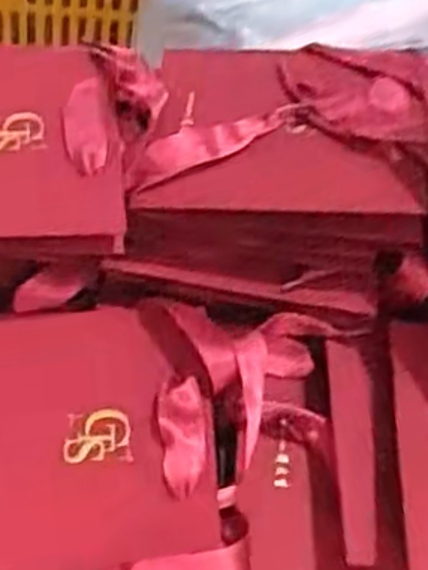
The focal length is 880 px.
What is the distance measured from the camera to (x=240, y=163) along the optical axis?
0.445m

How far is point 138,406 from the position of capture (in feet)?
1.312

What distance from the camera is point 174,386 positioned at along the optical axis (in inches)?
16.00

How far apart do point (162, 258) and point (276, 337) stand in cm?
6.9

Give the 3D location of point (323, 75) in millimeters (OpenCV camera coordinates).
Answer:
(58, -112, 490)

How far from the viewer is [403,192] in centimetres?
44.6

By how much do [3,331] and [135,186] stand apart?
0.096m

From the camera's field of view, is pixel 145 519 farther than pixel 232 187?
No

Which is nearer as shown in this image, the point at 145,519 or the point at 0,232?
the point at 145,519

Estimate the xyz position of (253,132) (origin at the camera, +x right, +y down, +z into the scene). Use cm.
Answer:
(1.9, -7.7, 45.5)

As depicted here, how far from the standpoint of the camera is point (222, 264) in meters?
0.442

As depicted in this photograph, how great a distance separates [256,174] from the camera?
446mm

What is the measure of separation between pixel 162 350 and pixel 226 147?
0.106 meters

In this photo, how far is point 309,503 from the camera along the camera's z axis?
410 mm

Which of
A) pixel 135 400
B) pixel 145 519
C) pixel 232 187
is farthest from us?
pixel 232 187

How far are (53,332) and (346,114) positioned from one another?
0.185 metres

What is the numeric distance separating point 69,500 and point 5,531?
0.100ft

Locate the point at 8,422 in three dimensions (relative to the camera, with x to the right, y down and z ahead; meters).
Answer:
(-0.095, 0.064, 0.397)

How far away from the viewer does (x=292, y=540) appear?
39.5 centimetres

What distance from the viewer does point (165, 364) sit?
1.355 feet

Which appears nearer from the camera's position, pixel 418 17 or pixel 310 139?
pixel 310 139

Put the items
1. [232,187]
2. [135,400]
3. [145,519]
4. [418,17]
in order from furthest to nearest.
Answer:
[418,17], [232,187], [135,400], [145,519]

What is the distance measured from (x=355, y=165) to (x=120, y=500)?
202 millimetres
